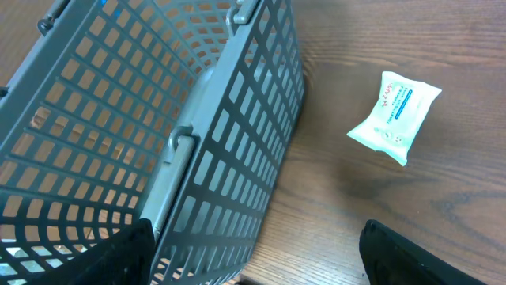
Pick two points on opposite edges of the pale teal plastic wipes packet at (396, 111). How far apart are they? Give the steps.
Real size ≈ 12.2 cm
Edges: (375, 151), (413, 80)
Size in the image = √((413 - 375)² + (151 - 80)²) = 81 px
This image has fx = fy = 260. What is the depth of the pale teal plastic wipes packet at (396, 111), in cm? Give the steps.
Distance from the camera = focal length × real size / size in the image = 260 × 12.2 / 81 = 39.2 cm
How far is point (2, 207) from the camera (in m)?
0.279
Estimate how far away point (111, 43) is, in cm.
36.5
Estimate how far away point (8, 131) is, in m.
0.284
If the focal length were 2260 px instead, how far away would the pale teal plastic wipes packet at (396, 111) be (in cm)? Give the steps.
Distance from the camera = focal length × real size / size in the image = 2260 × 12.2 / 81 = 340.4 cm
